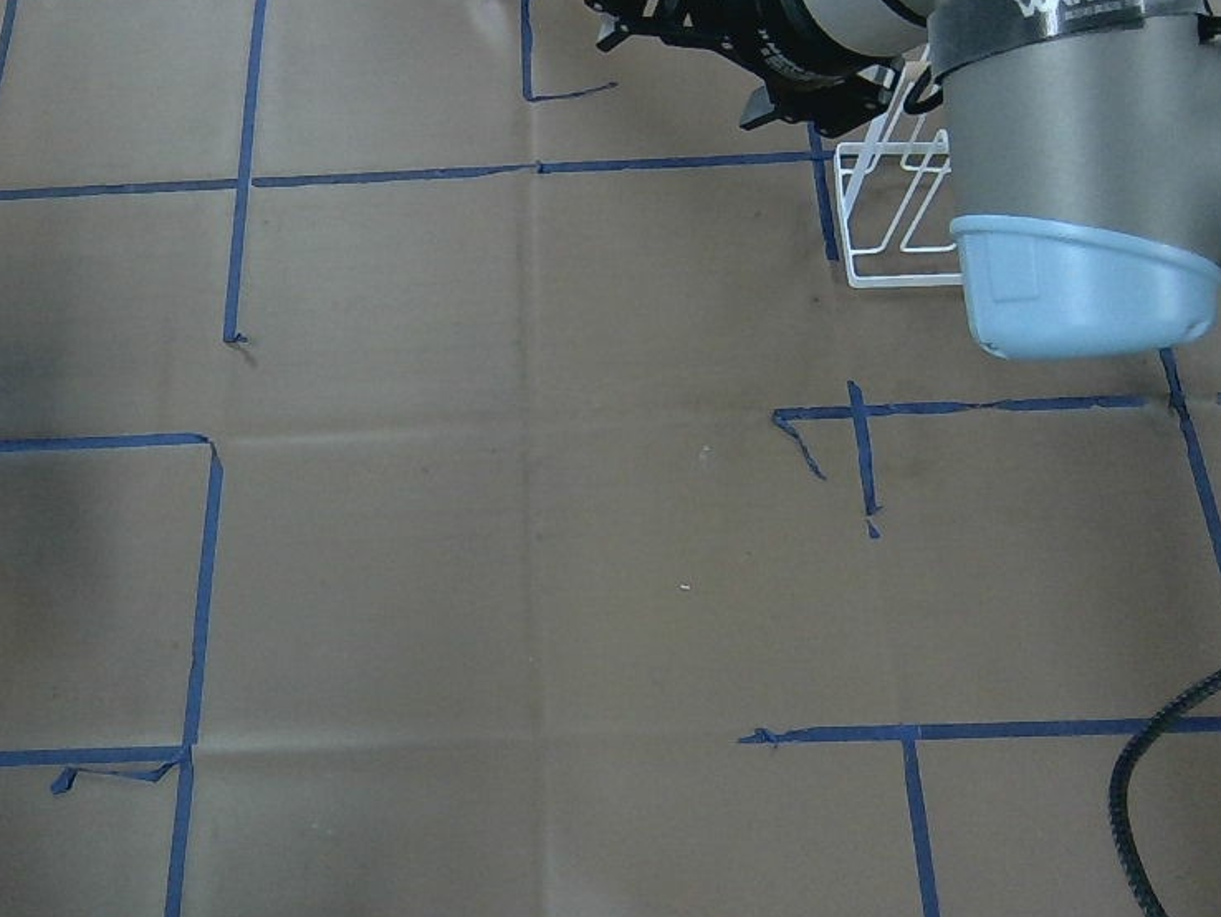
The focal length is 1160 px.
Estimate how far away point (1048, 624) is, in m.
0.802
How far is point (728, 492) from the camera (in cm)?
85.6
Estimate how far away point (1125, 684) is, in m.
0.780
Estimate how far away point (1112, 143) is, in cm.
34.3
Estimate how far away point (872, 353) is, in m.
0.895
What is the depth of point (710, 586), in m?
0.826
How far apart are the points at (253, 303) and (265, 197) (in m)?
0.104
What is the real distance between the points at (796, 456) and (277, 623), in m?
0.401
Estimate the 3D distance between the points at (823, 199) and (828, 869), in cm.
52.2
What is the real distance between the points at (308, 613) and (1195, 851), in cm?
60.7
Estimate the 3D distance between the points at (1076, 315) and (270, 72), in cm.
84.5
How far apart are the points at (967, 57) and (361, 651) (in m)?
0.584
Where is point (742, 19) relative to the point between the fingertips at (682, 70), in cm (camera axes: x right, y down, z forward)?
0.4, 2.3, -13.7
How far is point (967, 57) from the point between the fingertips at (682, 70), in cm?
27.6
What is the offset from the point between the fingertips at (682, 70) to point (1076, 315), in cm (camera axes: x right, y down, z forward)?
8.0, 16.2, -27.0
